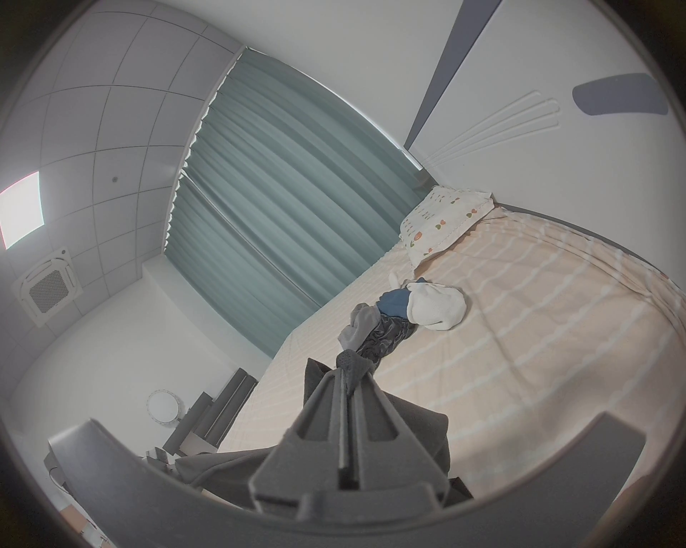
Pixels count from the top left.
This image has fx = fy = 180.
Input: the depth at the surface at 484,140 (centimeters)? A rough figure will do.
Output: It's 33 centimeters away.
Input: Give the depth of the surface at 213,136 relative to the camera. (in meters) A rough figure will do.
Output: Depth: 1.50 meters.
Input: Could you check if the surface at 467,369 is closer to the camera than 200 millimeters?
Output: No
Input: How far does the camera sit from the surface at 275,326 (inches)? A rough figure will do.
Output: Roughly 100 inches from the viewpoint.
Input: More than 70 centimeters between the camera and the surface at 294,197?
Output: Yes
